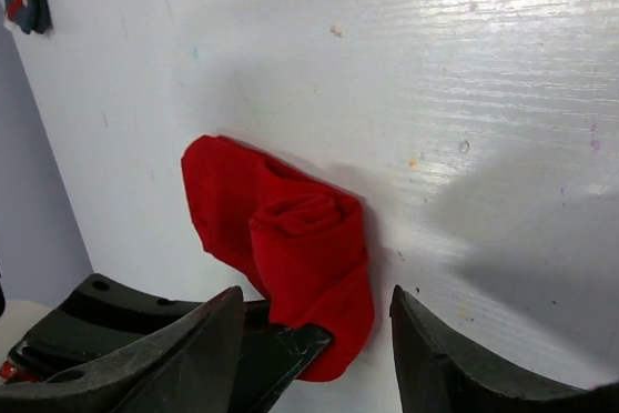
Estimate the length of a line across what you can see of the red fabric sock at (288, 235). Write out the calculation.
True size ≈ 12.7 cm
Edge pixels: (216, 137), (366, 339)
Apparent size = √((366 − 216)² + (339 − 137)²) = 252 px
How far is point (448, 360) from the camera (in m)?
0.085
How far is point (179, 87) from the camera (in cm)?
25.2
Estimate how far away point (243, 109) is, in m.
0.215
